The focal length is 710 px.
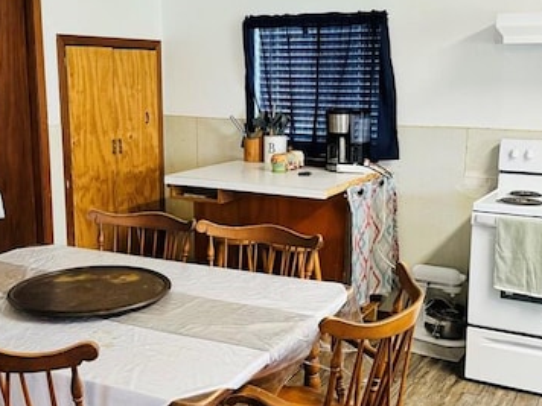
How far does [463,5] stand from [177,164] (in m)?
2.10

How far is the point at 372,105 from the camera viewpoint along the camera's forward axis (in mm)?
4105

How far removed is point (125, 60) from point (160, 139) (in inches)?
24.9

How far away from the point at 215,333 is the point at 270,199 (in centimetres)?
178

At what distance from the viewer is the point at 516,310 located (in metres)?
3.30

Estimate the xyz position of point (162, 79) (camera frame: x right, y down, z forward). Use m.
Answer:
(-0.73, -0.83, 4.75)

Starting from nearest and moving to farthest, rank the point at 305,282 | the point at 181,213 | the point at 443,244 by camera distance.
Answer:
1. the point at 305,282
2. the point at 443,244
3. the point at 181,213

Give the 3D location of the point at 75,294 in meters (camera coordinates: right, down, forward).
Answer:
(-0.61, 0.29, 2.23)

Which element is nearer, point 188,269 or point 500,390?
point 188,269

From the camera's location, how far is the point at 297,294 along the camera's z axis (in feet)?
7.59

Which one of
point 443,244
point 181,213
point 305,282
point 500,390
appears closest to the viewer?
point 305,282

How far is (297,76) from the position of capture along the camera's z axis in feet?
14.2

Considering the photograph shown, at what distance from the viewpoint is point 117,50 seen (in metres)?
4.32

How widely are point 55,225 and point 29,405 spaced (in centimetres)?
248

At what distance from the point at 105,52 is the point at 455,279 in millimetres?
2392

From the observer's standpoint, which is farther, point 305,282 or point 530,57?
point 530,57

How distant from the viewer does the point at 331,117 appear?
3.94m

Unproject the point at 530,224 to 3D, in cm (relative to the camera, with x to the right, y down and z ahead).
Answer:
(113, 9, 316)

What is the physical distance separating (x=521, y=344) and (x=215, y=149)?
7.40ft

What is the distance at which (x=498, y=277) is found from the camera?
3.26 m

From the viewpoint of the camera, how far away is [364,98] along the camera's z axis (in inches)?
163

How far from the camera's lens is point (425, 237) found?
4075 mm

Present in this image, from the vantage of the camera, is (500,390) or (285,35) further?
(285,35)
